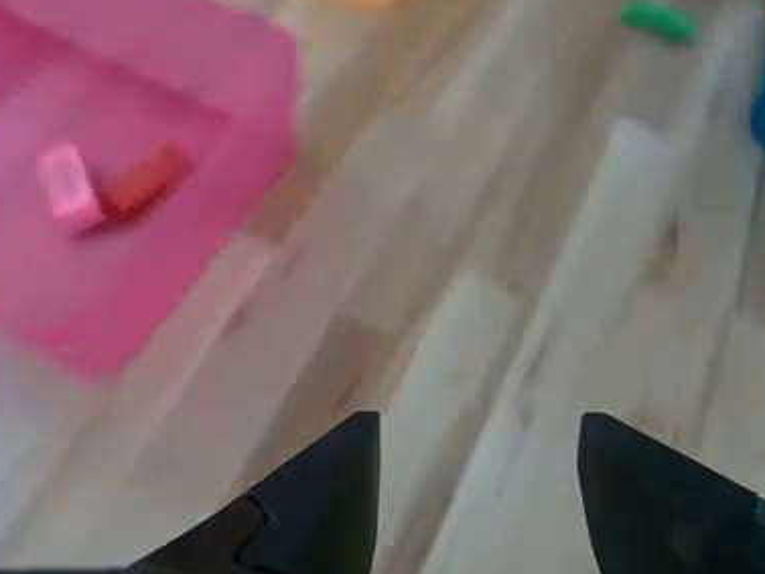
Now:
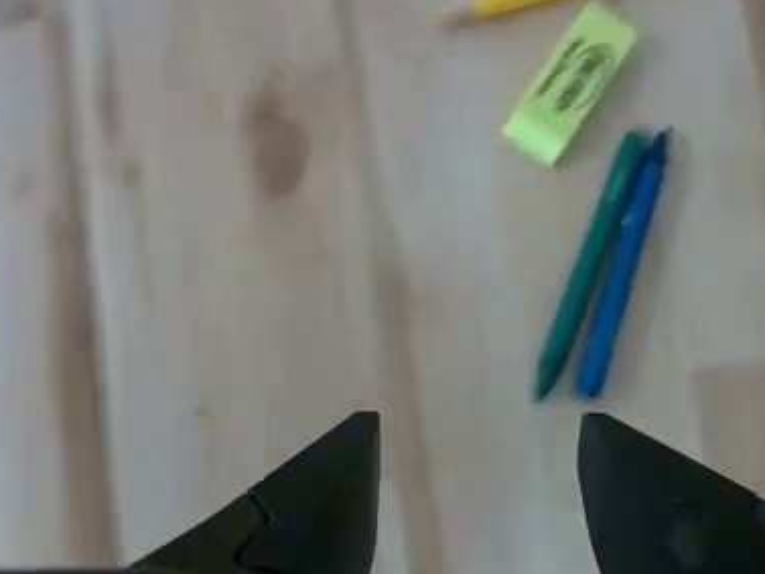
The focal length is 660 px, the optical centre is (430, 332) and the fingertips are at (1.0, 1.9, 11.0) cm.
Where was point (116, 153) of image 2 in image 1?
[523, 397]
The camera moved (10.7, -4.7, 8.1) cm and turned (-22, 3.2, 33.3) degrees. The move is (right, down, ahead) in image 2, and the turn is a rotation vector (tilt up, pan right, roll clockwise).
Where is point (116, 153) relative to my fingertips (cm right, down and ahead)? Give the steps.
Match in image 1: (523, 397)
Lens distortion: small
With the camera's turn undone = (523, 397) rotated by (22, -3.2, -33.3) degrees = (438, 98)
Disparity in x = 438 − 116 = 322 px
Pixels from centre = 438 − 430 = 8 px
Depth = (focal length × move right − pixels from centre × move ahead) ÷ disparity = (660 × 10.7 − 8 × 8.1) ÷ 322 = (7062 − 64.8) ÷ 322 = 6997.2 ÷ 322 = 21.7 cm
Right of the camera = (x − centre x) × depth ÷ focal length = (116 − 430) × 21.7 ÷ 660 = -10.3 cm
Down from the camera = (y − centre y) × depth ÷ focal length = (153 − 332) × 21.7 ÷ 660 = -5.9 cm
From the fingertips = (right, down, depth) − fingertips = (-10.3, -5.9, 21.7) − (1.0, 1.9, 11.0) = (-11.3, -7.8, 10.7) cm
If I closed now, would that point be between the fingertips? no
